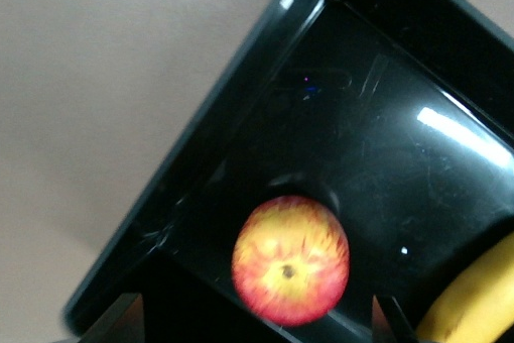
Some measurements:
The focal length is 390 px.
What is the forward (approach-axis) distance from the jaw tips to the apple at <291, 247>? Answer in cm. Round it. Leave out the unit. 6
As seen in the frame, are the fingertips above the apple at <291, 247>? no
